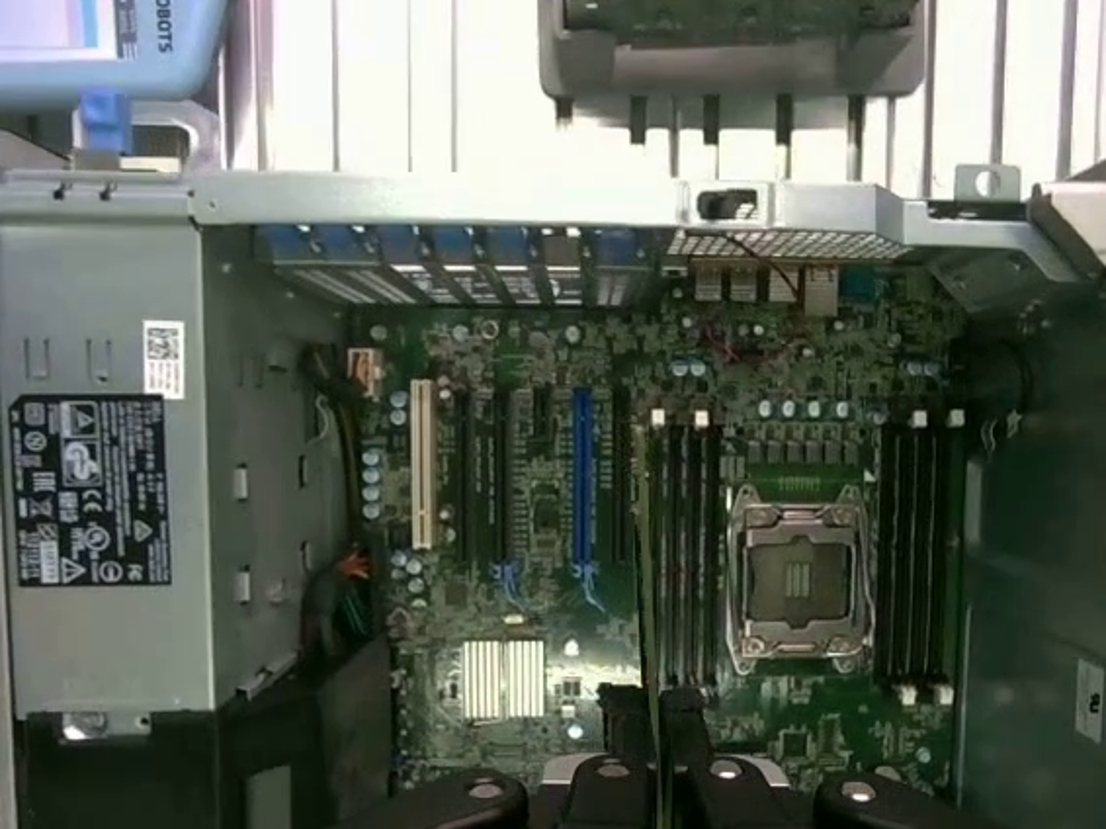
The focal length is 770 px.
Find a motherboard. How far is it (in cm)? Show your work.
Location: (692, 487)
Endpoints: (366, 529), (958, 529)
Apparent size = 958 − 366 = 592 px
Real size ≈ 31.5 cm
Distance = focal length × real size ÷ apparent size = 770 × 31.5 ÷ 592 = 41.0 cm
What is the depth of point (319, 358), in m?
0.335
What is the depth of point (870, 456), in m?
0.412
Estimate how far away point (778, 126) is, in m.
0.417
